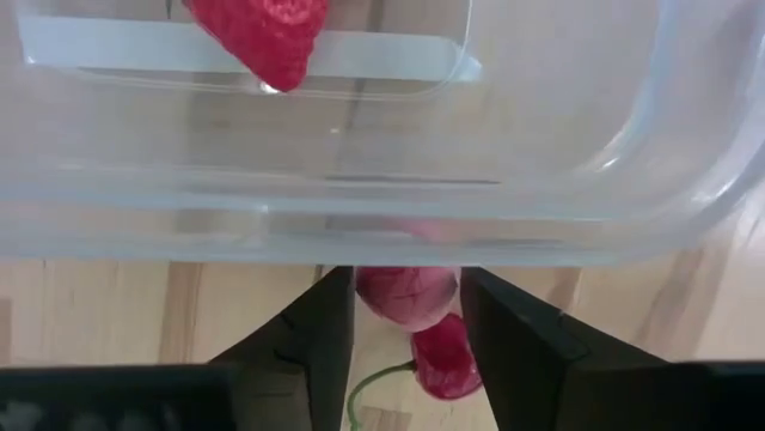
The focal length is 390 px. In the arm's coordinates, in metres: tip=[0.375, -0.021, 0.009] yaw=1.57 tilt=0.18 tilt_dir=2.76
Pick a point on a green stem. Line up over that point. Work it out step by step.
Green stem: pixel (379, 376)
Where the gripper would land: (418, 280)
Offset right in the picture ~ -0.010 m
Offset up in the picture ~ -0.040 m
Picture right, in the arm's axes = (cos(yaw), sin(yaw)) = (cos(1.57), sin(1.57)) = (0.001, 1.000)
Picture up, in the arm's axes = (-sin(yaw), cos(yaw)) = (-1.000, 0.001)
Move = offset right * picture right + offset up * picture up = -0.010 * (0.001, 1.000) + (-0.040) * (-1.000, 0.001) = (0.040, -0.010) m
Goal = tip + move = (0.375, -0.021) + (0.040, -0.010) = (0.415, -0.031) m
Distance to move = sqrt(0.040**2 + (-0.010)**2) = 0.041 m
Lined up already (within 0.02 m)? 0.041 >= 0.02, so no
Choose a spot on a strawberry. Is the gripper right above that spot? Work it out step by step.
Strawberry: pixel (264, 29)
Where the gripper would land: (418, 280)
Offset right in the picture ~ -0.036 m
Offset up in the picture ~ 0.062 m
Picture right, in the arm's axes = (cos(yaw), sin(yaw)) = (cos(1.57), sin(1.57)) = (0.001, 1.000)
Picture up, in the arm's axes = (-sin(yaw), cos(yaw)) = (-1.000, 0.001)
Move = offset right * picture right + offset up * picture up = -0.036 * (0.001, 1.000) + 0.062 * (-1.000, 0.001) = (-0.062, -0.036) m
Goal = tip + move = (0.375, -0.021) + (-0.062, -0.036) = (0.313, -0.057) m
Distance to move = sqrt((-0.062)**2 + (-0.036)**2) = 0.072 m
Lined up (within 0.02 m)? 0.072 >= 0.02, so no
